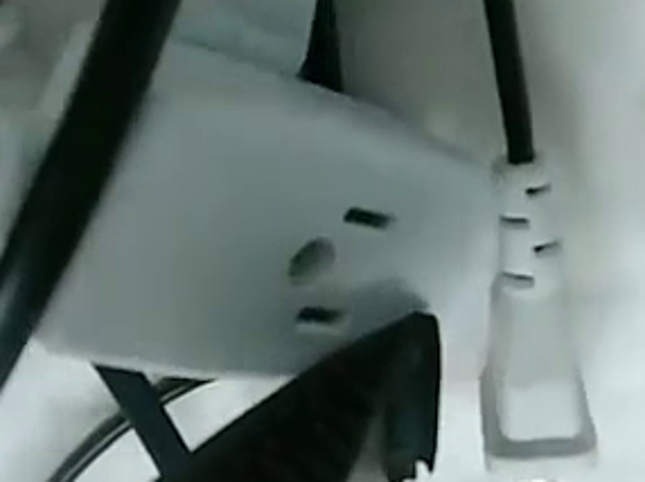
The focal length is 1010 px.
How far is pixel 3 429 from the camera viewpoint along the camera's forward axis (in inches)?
6.56

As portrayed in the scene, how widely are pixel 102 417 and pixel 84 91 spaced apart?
7.8 cm

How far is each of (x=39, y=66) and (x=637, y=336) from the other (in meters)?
0.090

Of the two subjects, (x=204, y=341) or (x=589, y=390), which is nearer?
(x=204, y=341)

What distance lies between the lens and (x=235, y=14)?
12.2 centimetres

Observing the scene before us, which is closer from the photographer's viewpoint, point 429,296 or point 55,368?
point 429,296

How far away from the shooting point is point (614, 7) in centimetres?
12.2

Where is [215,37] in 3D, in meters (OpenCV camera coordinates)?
(-0.012, -0.024, 0.122)

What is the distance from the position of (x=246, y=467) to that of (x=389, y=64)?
0.054 m

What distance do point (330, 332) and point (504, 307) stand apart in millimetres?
27

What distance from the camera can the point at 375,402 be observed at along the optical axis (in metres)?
0.114

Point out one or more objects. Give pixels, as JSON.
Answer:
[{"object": "thick black cord", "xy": [136, 41]}]

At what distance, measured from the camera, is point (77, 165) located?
0.099 metres

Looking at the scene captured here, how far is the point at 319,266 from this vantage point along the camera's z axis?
0.122 metres

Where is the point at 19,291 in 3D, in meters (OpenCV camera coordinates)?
(-0.028, 0.005, 0.101)

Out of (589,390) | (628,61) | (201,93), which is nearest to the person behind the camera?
(201,93)

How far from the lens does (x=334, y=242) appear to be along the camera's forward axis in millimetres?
120

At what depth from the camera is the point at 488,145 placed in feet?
0.437
